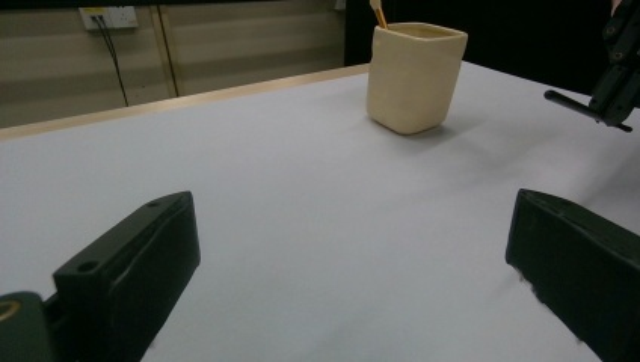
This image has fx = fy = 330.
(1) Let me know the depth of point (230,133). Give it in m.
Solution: Looks like 0.378m.
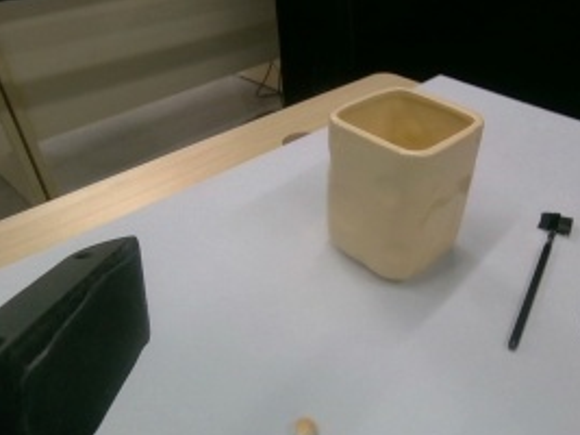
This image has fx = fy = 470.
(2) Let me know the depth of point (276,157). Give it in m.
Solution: Looks like 0.483m.
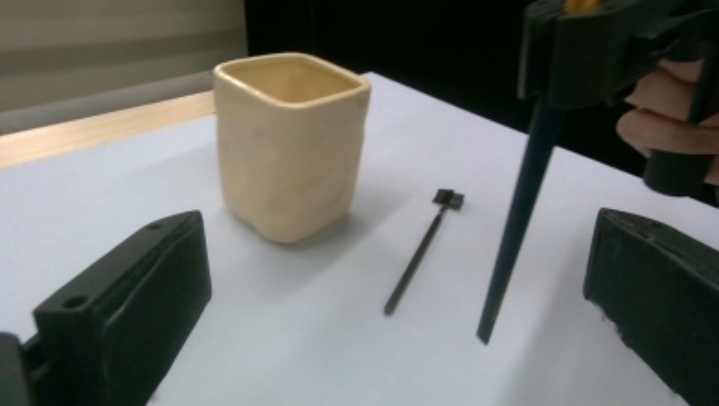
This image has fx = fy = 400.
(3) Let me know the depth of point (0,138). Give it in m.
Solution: Looks like 0.382m.
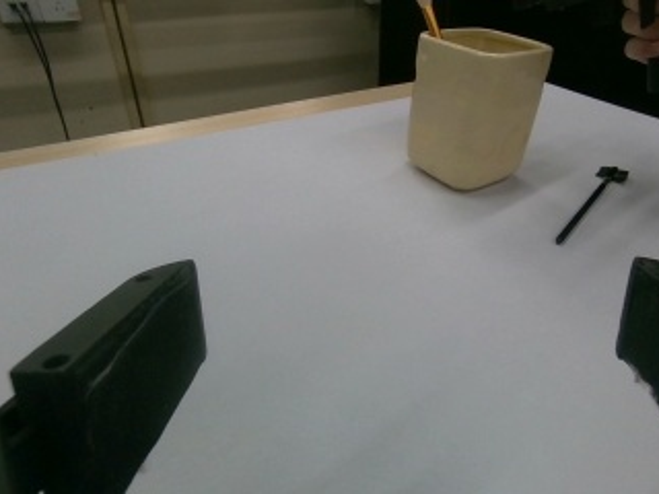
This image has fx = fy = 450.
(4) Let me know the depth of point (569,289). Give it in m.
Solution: Looks like 0.266m.
